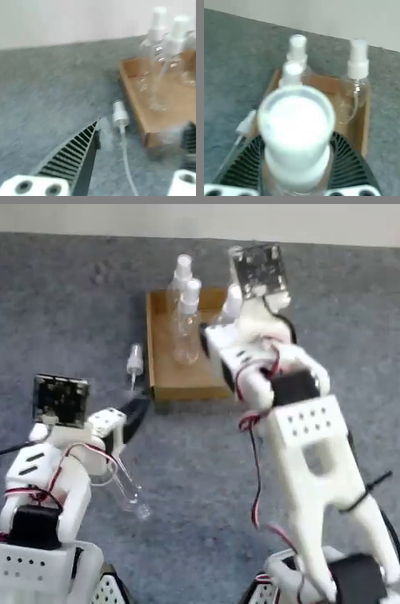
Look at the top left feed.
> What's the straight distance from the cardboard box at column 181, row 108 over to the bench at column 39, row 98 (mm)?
242 mm.
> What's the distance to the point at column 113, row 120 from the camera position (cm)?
28.7 cm.
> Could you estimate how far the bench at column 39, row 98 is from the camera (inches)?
13.1 in.
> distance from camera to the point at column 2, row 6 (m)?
0.381 m.
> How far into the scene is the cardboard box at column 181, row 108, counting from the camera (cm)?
28.9 cm.
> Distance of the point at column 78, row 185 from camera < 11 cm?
Yes.
